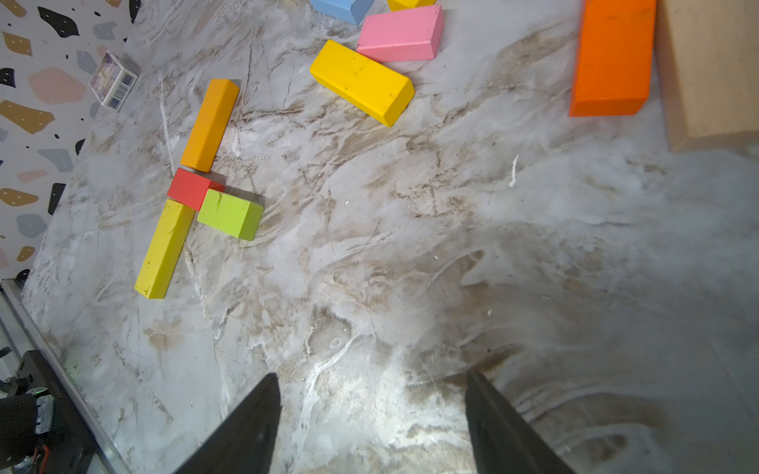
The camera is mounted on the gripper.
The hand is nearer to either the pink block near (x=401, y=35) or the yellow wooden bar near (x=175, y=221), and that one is the pink block.
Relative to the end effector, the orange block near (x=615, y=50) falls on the right.
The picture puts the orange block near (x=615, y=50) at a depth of 133 mm.
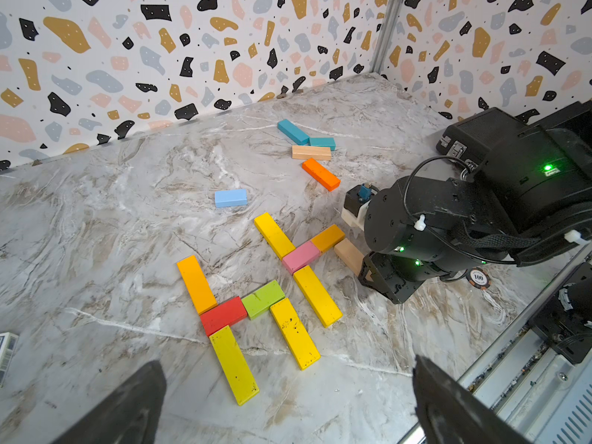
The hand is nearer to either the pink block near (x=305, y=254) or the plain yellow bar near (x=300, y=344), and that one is the plain yellow bar.
